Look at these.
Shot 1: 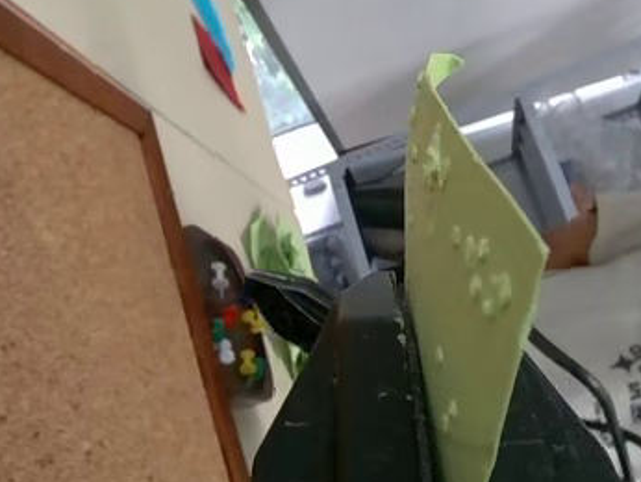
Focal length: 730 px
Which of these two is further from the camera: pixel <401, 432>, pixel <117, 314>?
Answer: pixel <117, 314>
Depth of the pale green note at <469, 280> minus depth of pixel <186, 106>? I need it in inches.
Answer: about -15.9 inches
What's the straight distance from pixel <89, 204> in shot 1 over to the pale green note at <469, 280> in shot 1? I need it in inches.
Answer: about 9.0 inches
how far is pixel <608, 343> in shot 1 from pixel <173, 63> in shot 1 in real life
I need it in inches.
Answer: about 26.3 inches
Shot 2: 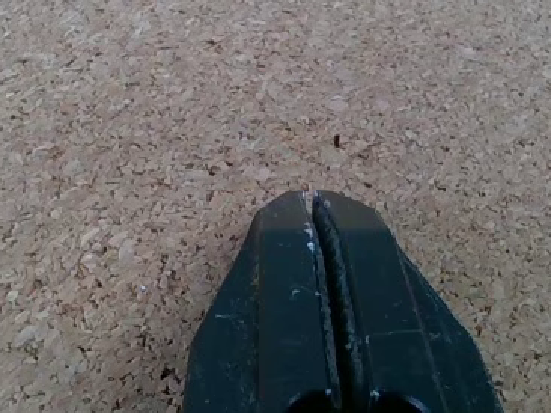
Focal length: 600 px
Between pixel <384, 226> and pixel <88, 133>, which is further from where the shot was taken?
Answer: pixel <88, 133>
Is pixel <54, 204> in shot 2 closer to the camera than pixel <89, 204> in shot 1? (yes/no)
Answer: yes
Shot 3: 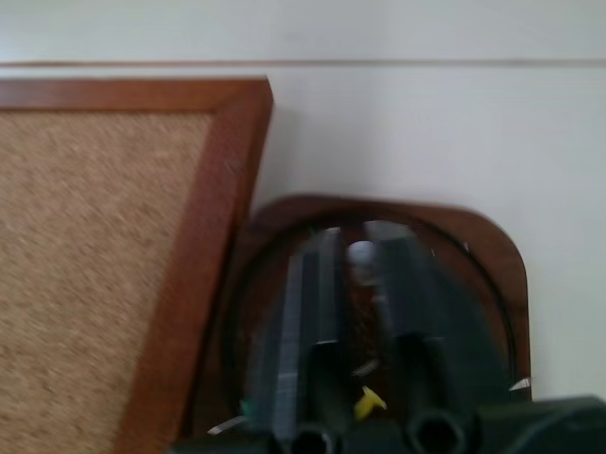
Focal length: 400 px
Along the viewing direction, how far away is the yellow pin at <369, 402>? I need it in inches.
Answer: about 3.5 inches
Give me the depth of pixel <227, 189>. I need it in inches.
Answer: about 5.5 inches
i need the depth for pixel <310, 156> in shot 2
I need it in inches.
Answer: about 4.7 inches
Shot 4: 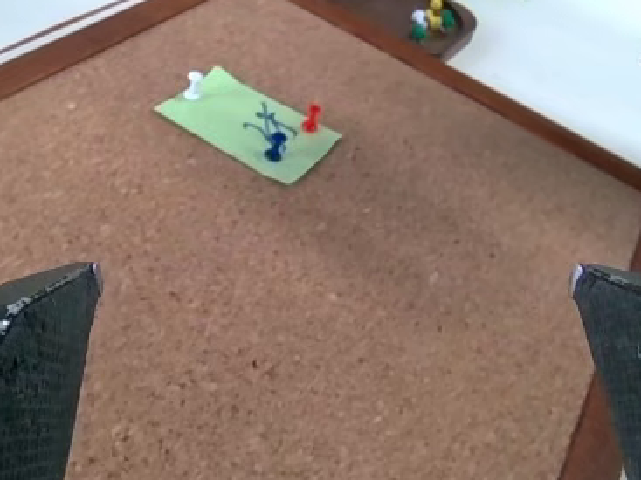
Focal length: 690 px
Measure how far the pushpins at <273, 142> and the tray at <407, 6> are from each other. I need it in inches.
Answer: about 8.2 inches
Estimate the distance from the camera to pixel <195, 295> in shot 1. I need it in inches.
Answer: about 13.4 inches
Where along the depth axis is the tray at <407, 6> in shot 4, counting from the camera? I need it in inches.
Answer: about 18.5 inches
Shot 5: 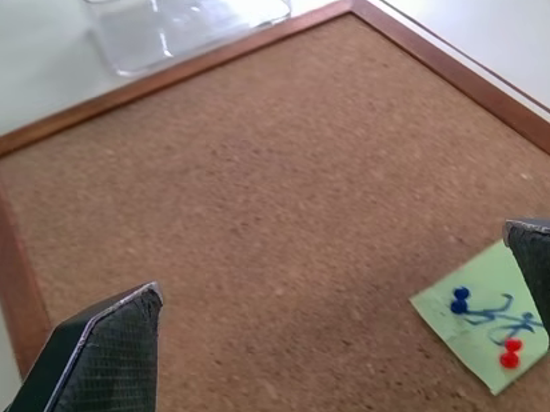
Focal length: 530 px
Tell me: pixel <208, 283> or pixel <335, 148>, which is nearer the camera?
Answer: pixel <208, 283>
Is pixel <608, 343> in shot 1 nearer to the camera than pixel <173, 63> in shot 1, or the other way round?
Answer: pixel <173, 63> in shot 1
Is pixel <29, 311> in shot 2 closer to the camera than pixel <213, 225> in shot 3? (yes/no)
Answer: yes
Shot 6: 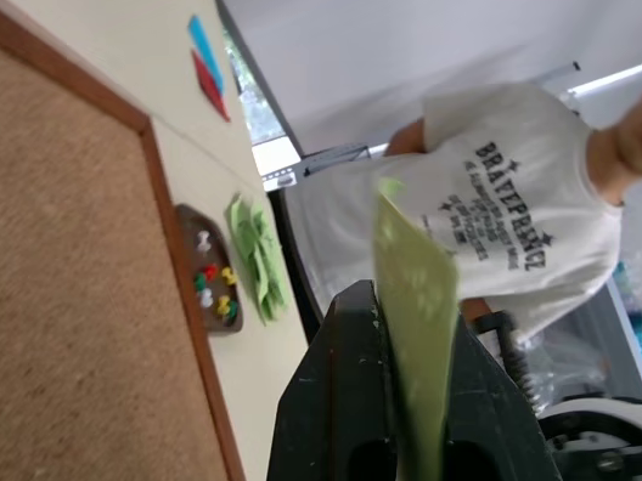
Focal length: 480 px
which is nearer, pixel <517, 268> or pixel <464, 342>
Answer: pixel <464, 342>
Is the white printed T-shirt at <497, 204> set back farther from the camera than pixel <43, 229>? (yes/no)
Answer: yes
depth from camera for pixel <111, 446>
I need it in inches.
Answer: about 7.0 inches
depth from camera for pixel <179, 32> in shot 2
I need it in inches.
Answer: about 5.4 inches
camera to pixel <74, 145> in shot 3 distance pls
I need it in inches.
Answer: about 6.1 inches
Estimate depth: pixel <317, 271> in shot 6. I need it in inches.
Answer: about 34.7 inches
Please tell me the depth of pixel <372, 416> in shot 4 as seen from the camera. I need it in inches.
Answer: about 9.1 inches
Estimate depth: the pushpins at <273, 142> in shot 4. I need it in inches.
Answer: about 12.4 inches
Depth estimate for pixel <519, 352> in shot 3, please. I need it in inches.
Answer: about 4.4 inches
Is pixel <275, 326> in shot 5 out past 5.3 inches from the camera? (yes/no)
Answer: yes
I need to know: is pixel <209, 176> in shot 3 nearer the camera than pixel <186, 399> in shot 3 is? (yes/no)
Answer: no
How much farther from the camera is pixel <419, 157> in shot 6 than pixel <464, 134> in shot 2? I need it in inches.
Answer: 30.6 inches
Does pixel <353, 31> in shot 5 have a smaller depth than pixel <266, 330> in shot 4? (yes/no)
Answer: no
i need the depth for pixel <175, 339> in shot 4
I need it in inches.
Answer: about 9.0 inches
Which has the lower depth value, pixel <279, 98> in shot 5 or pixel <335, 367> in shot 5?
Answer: pixel <335, 367> in shot 5
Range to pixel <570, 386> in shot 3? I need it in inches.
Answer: about 4.4 inches
